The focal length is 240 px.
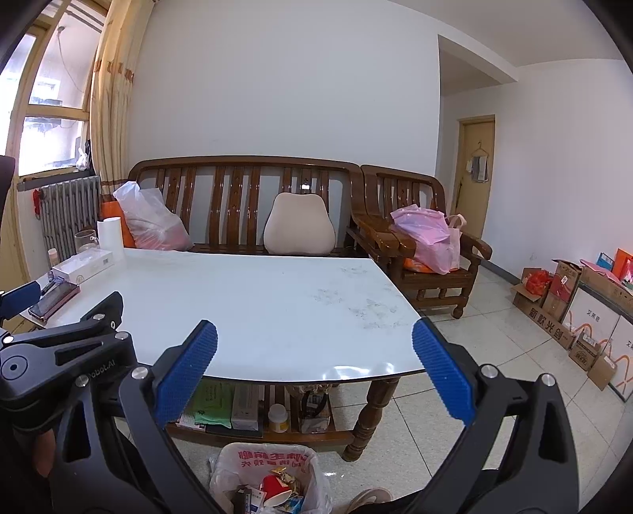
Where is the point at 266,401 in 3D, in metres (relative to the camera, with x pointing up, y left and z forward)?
(-0.429, 0.147, 0.607)

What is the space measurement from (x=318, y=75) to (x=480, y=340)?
6.600 feet

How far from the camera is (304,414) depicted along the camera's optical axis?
1.678 feet

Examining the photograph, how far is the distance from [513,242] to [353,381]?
266.6 cm

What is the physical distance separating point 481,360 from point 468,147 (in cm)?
298.6

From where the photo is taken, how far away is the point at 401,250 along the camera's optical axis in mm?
1048

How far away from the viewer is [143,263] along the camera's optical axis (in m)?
0.581

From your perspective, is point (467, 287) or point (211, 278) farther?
point (467, 287)

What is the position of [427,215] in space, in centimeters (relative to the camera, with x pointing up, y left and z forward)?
(19.9, -56.6, 115.0)

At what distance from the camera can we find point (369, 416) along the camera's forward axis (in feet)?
1.533

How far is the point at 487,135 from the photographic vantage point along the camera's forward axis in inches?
89.85

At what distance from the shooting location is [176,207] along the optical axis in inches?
56.59

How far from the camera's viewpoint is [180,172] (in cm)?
141.4

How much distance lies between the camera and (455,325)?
130.0cm

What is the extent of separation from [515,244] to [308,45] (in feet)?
8.770

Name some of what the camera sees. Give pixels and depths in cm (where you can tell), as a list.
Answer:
- bin bag (269, 479)
- boxes (562, 301)
- wooden bench (245, 198): 150.1 cm

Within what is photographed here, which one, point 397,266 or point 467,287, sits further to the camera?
point 467,287

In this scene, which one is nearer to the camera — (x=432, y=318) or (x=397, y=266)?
(x=397, y=266)
